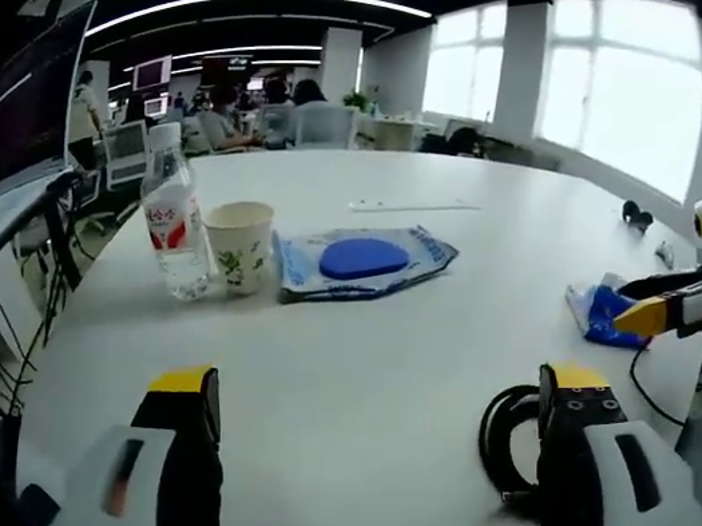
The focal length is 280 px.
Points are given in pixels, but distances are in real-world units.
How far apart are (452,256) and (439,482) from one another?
26.2 cm

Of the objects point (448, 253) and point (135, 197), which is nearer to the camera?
point (448, 253)

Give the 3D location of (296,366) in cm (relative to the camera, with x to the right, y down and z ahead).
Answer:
(-4.5, 8.4, 21.8)

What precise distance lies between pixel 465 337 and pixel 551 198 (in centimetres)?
80.2

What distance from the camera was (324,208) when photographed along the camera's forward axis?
499 mm

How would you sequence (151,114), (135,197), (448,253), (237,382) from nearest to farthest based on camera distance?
(237,382) → (448,253) → (135,197) → (151,114)

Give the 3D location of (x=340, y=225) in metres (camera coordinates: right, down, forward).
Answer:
(-0.017, -0.058, 0.441)

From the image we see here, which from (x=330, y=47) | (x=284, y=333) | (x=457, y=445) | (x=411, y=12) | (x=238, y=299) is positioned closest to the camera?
(x=457, y=445)

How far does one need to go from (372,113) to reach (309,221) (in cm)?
321.8

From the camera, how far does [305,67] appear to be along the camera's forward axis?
4.96 m

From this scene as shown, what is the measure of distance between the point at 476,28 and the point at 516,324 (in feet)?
13.78

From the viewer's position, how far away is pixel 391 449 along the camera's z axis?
16.0 cm

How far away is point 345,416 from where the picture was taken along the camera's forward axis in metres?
0.18

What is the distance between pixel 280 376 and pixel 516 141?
3.26m

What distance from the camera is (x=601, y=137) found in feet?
5.10

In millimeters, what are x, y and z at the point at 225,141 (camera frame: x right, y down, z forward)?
(-979, -915, 1879)

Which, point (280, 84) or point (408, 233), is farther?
point (280, 84)

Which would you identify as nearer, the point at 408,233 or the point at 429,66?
the point at 408,233

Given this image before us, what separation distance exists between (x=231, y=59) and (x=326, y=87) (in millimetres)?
2904

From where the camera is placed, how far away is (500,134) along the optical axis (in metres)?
2.69

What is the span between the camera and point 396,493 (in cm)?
13.2

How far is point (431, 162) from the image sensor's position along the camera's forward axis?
36.99 inches

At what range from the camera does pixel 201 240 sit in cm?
24.8
